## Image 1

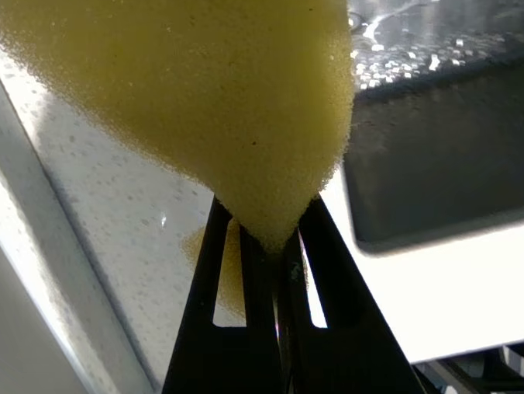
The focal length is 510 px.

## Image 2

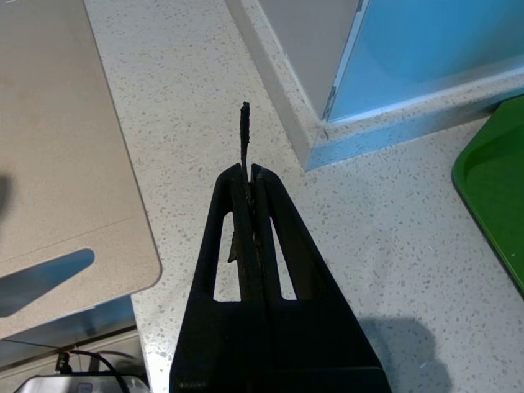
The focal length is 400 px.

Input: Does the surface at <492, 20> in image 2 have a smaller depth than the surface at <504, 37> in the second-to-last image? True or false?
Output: True
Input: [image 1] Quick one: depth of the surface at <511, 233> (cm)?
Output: Approximately 32.3 centimeters
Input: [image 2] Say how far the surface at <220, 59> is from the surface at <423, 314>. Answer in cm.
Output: Approximately 30.6 centimeters
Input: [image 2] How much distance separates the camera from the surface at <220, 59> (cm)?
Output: Approximately 42.0 centimeters
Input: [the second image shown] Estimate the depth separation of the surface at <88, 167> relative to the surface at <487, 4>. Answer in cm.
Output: Approximately 8.3 centimeters
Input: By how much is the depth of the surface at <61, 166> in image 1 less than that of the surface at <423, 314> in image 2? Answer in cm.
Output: 4.9 centimeters
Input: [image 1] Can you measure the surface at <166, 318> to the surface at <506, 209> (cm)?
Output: Approximately 22.4 centimeters
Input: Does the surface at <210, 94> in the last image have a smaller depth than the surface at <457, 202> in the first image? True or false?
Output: False
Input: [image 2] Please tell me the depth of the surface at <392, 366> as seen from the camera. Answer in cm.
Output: Approximately 31.3 centimeters
